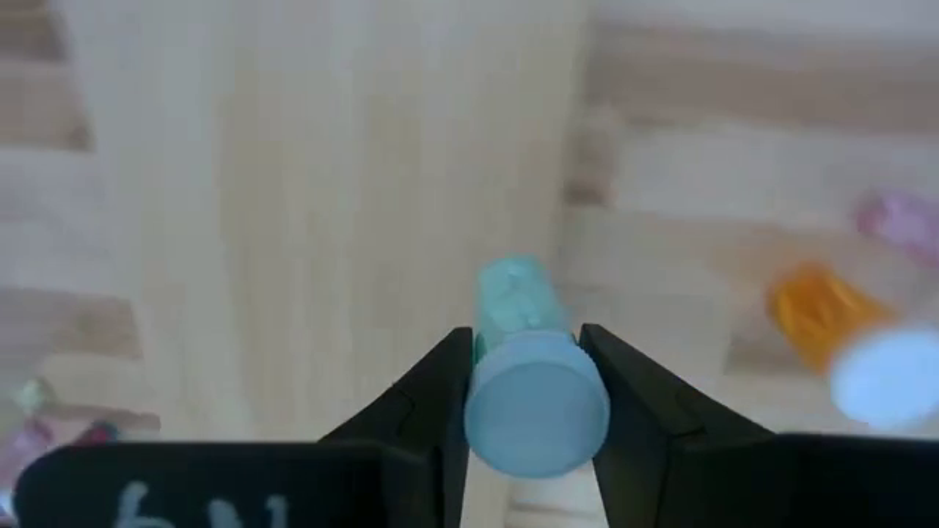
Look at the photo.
Looking at the white cap located at (536, 418), how wide is it in cm? Just the number.
=> 2.4
At what distance from the camera does the white cap located at (536, 418) appear in cm? Just the number.
=> 8.1
